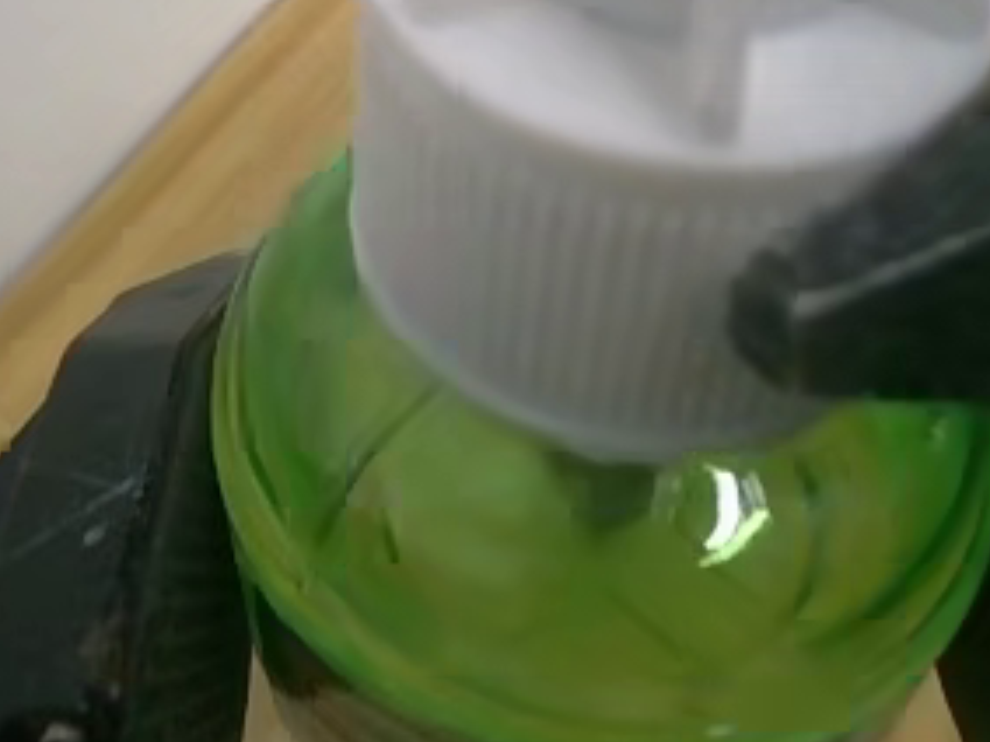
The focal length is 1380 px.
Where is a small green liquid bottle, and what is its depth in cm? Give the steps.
Position in the image: (585, 677)
Opposite edges: (215, 446), (896, 710)
Apparent size = sqrt((896 - 215)^2 + (710 - 446)^2) = 730 px
Physical size ≈ 3.6 cm
Depth = focal length * physical size / apparent size = 1380 * 3.6 / 730 = 6.8 cm
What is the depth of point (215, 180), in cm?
30.8
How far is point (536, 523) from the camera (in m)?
0.064
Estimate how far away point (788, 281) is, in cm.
5.3
